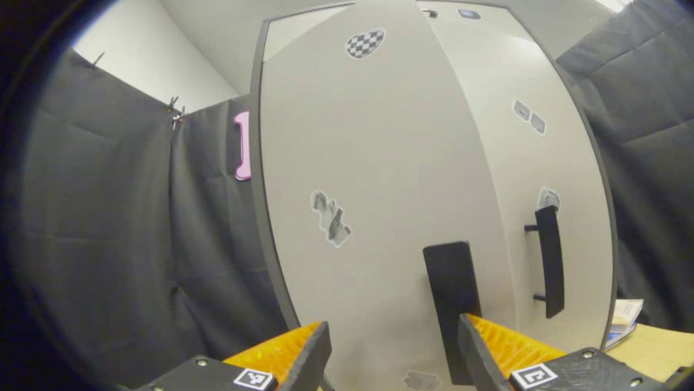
the spot at (271, 327) depth from viewpoint	76.3 centimeters
the spot at (228, 272) observed depth	80.4 centimeters
distance between the spot at (342, 164) and the spot at (196, 253)	84.7 centimeters
measured depth of the spot at (196, 253)	80.4 centimeters
more distant of the spot at (342, 164) / the spot at (232, 161)	The spot at (232, 161)
the spot at (296, 141) camera range	29.7 centimeters
